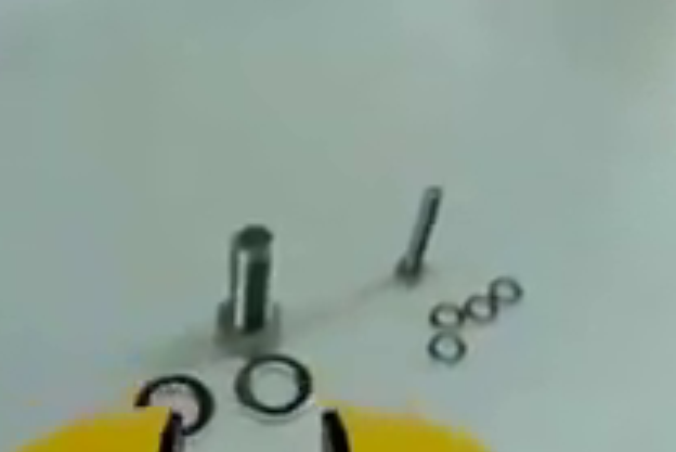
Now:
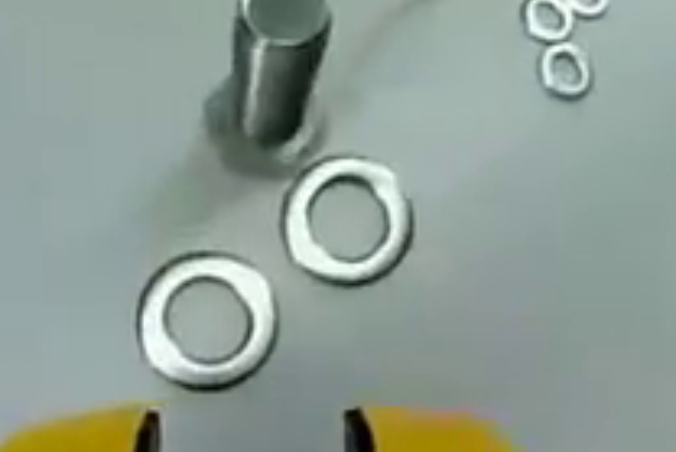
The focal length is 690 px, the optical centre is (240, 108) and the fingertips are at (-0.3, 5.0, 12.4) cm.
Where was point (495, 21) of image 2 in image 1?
[414, 309]
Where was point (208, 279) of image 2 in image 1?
[185, 393]
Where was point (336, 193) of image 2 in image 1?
[274, 372]
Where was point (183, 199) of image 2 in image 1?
[187, 352]
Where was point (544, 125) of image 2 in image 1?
[421, 371]
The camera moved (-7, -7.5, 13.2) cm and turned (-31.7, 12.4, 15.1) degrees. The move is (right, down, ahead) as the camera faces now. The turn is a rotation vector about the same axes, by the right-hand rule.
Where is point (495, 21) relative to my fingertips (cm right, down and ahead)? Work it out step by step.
Match in image 1: (414, 309)
Lens distortion: significant, but it mostly cancels in the depth
Corrected for the turn = (414, 309) rotated by (31.7, -12.4, -15.1) degrees = (254, -112)
Parallax in x = 254 − 495 = -241 px
Pixels from centre = 254 − 240 = 14 px
Depth = (focal length × move right − pixels from centre × move ahead) / parallax = (690 × (-7) − 14 × 13.2) / (-241) = (-4830 − 184.8) / (-241) = -5014.8 / (-241) = 20.8 cm
Right of the camera ≈ 8.1 cm
Down from the camera ≈ -2.8 cm
Offset = (right, down, depth) − fingertips = (8.1, -2.8, 20.8) − (-0.3, 5.0, 12.4) = (8.4, -7.8, 8.4) cm
If I closed now, would that point be between the fingertips? no
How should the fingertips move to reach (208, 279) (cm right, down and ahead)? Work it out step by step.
Match in image 1: (185, 393)
Lens distortion: too large to triangulate
Estimated depth ≈ 17.5 cm
Right of the camera ≈ -0.8 cm
Down from the camera ≈ 4.5 cm
Offset = (right, down, depth) − fingertips = (-0.8, 4.5, 17.5) − (-0.3, 5.0, 12.4) = (-0.5, -0.5, 5.1) cm
If I closed now, would that point be between the fingertips? no
